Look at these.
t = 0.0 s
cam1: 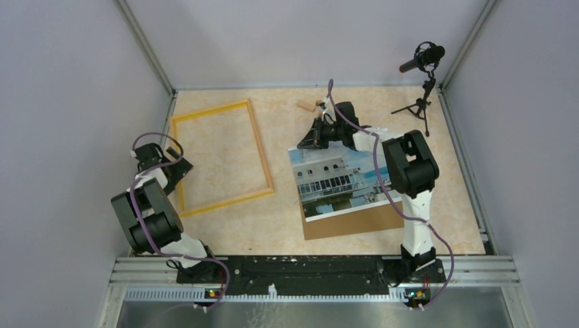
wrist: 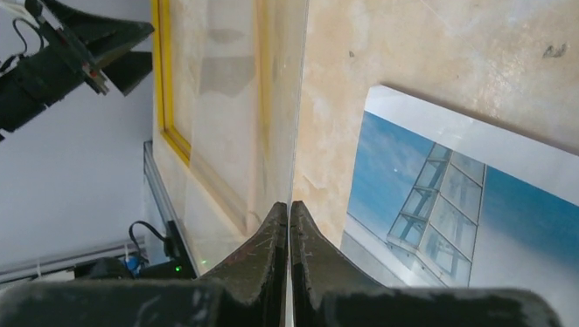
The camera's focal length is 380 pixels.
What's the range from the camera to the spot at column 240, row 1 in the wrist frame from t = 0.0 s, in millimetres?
309 mm.
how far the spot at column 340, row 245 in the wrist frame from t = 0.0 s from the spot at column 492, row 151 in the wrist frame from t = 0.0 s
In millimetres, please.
112 mm.
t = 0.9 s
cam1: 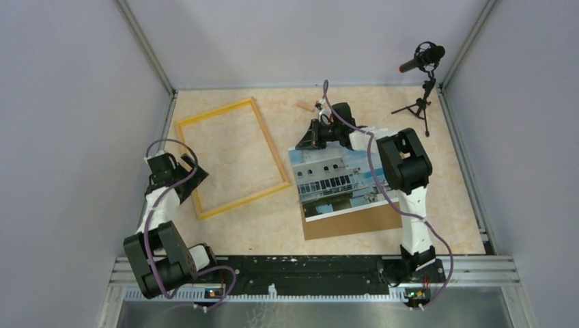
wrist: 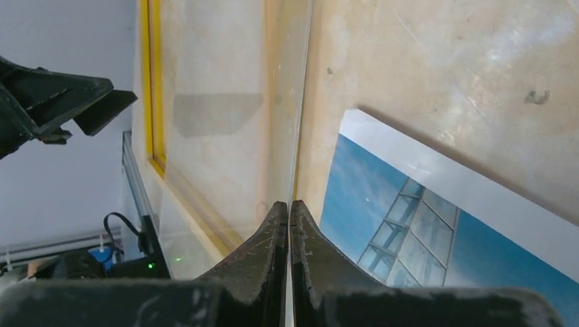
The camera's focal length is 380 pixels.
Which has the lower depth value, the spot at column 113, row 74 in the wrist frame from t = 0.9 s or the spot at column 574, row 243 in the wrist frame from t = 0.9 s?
The spot at column 574, row 243 in the wrist frame from t = 0.9 s.
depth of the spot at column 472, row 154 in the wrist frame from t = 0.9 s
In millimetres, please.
128 mm.
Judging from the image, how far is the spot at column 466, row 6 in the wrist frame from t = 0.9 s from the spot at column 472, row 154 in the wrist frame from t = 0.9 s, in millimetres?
50 mm.
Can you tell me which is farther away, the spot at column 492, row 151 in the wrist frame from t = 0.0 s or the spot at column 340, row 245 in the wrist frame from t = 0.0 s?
The spot at column 340, row 245 in the wrist frame from t = 0.0 s.
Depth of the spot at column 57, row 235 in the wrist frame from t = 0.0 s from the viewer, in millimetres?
792 mm.
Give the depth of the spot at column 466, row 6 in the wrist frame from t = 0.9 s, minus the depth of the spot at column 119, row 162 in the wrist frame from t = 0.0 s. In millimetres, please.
-636 mm.
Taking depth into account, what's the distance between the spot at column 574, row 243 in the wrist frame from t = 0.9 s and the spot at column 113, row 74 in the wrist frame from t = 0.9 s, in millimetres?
690 mm.
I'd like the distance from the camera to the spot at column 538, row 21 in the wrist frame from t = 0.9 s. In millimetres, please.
106 mm.
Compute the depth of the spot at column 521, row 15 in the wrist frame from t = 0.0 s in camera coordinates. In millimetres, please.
123 mm.
